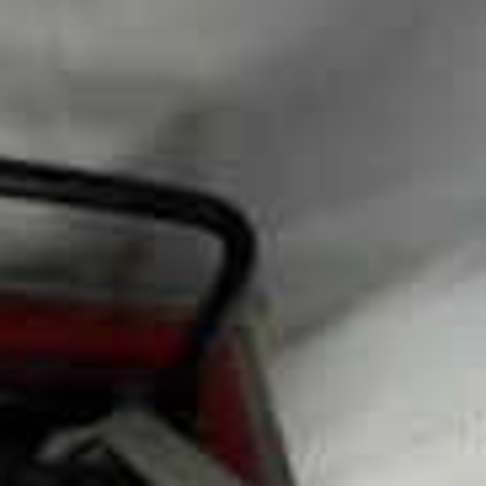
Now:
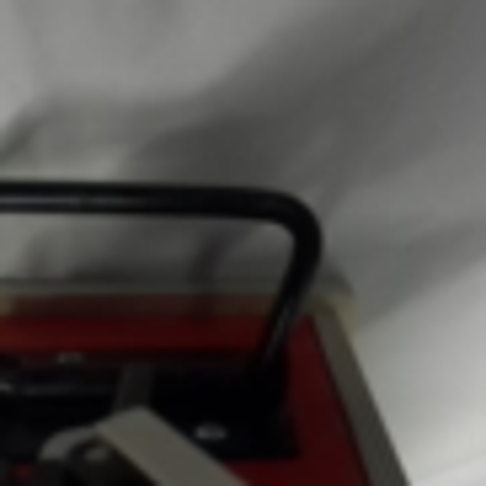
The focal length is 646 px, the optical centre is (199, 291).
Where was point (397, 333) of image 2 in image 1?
[316, 350]
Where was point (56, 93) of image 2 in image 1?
out of view
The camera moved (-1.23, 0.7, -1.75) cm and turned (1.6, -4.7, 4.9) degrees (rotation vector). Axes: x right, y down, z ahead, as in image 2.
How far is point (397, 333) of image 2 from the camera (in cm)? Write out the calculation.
In image 1: (316, 350)
Lens distortion: small
Without the rotation = (316, 350) rotated by (-1.6, 4.7, -4.9) degrees = (378, 357)
Shift in y = 357 - 333 = 24 px
Pixels from centre = 357 - 291 = 66 px
Depth = (focal length * move down - pixels from centre * move ahead) / shift = (646 * 0.7 - 66 * (-1.75)) / 24 = (452.2 - (-115.5)) / 24 = 567.7 / 24 = 23.7 cm
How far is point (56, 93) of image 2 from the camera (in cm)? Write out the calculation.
In image 1: out of view, so can't triangulate
Estimated depth ~ 19.0 cm
